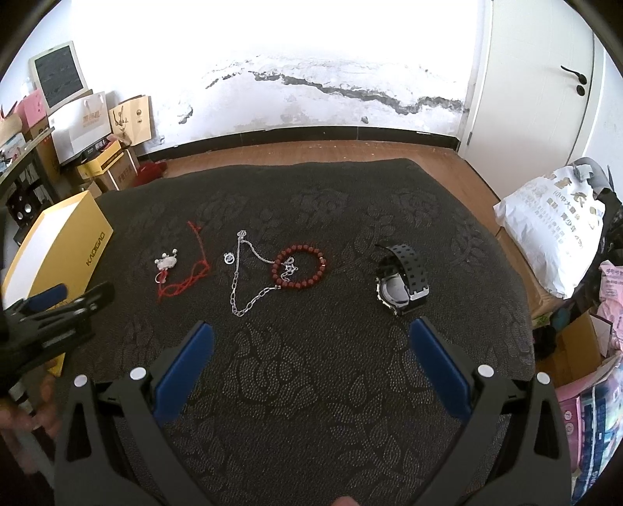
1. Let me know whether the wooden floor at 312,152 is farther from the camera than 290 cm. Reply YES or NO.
NO
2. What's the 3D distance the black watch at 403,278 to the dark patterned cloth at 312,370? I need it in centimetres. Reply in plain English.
12.5 cm
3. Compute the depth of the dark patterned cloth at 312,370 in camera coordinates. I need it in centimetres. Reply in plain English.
Roughly 21.4 cm from the viewpoint.
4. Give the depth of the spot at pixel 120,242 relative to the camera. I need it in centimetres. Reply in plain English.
That's 33.3 cm.
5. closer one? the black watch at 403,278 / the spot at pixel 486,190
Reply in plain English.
The black watch at 403,278 is nearer the lens.
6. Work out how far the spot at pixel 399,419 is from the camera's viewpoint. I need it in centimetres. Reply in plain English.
17.5 cm from the camera.
